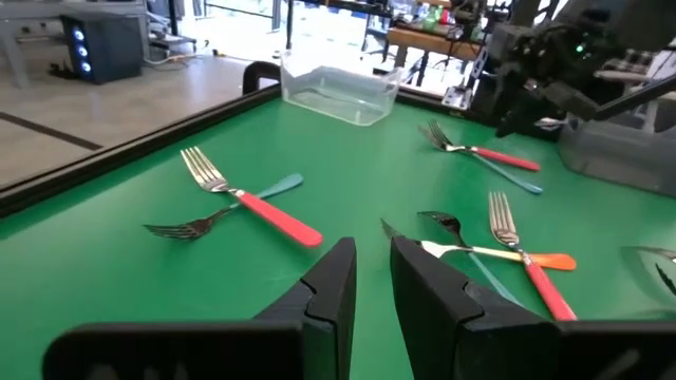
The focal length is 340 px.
Is the handle located at 285,222 less than 10cm away from the gripper tips or not? (Y/N)
N
